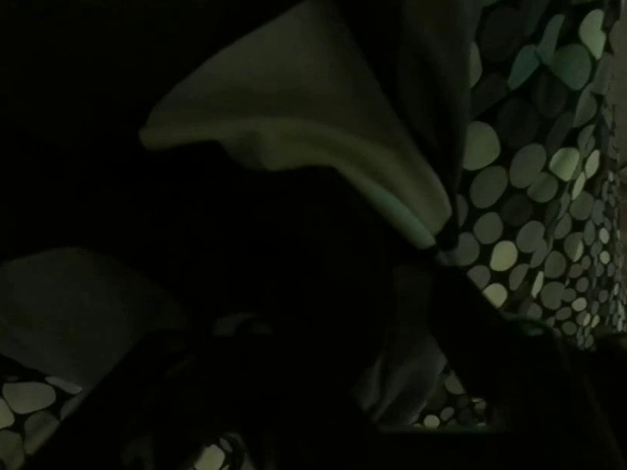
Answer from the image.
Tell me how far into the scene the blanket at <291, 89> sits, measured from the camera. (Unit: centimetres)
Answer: 17
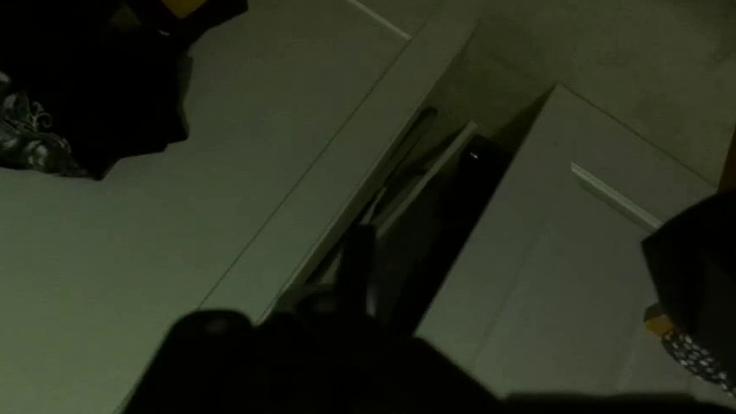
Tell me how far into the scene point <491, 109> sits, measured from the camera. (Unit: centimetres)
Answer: 152
